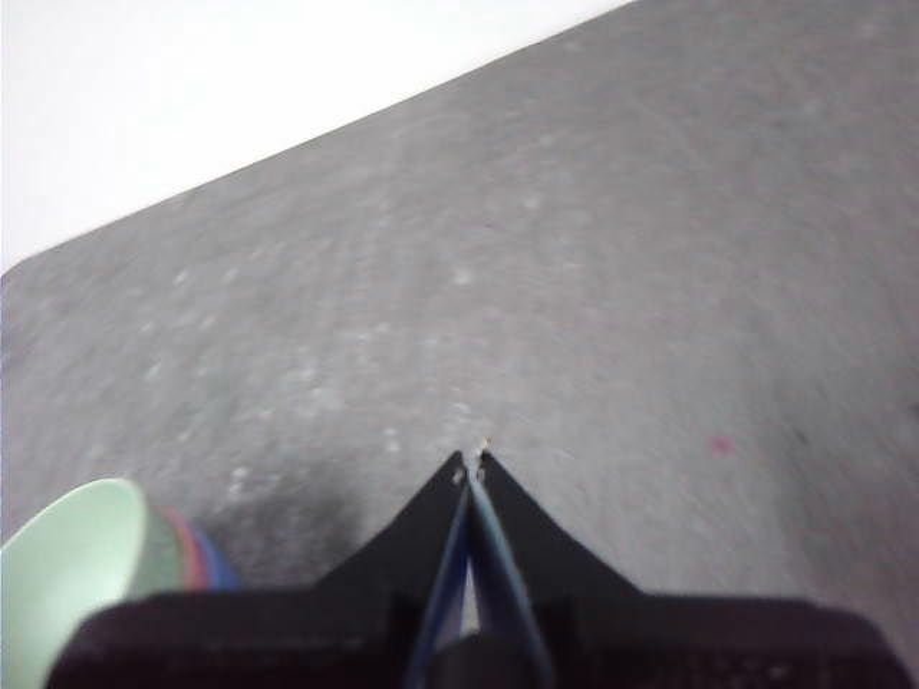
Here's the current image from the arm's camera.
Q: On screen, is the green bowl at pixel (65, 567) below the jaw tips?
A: yes
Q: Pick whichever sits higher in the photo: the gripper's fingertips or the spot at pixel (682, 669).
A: the gripper's fingertips
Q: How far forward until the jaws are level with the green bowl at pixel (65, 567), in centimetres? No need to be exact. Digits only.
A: 17
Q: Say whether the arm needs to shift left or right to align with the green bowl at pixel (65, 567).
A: left
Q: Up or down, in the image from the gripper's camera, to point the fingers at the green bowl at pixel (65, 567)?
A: down
